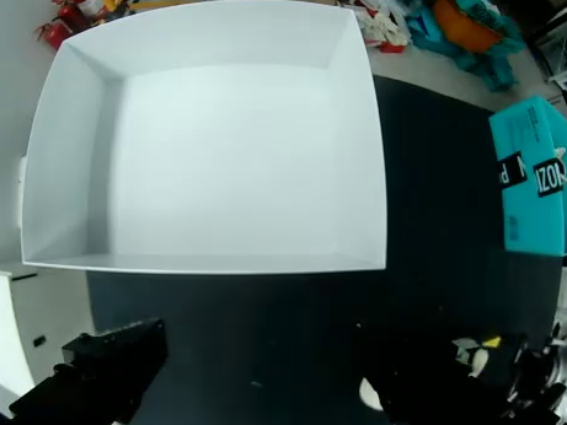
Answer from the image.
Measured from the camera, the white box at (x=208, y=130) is 34.4 cm away.
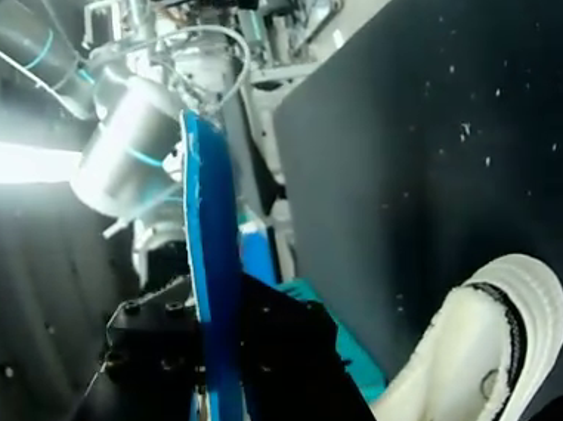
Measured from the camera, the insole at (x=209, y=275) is 8.8 cm away.
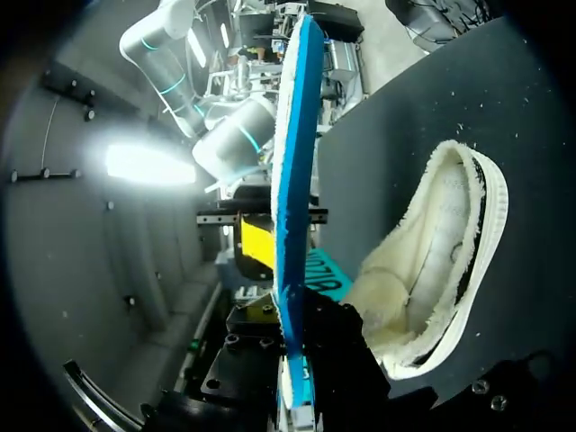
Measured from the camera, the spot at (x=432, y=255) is 16.6 cm away.
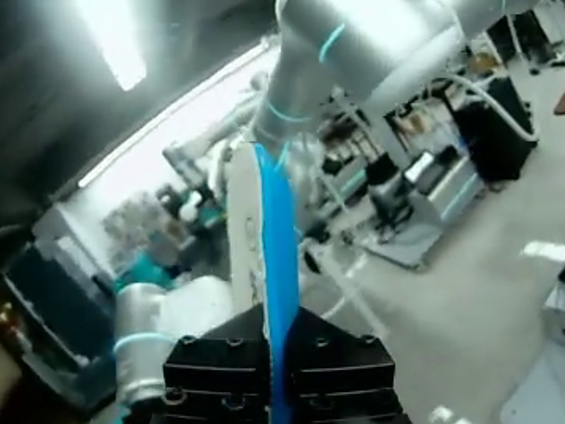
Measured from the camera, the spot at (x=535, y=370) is 78.3 cm away.
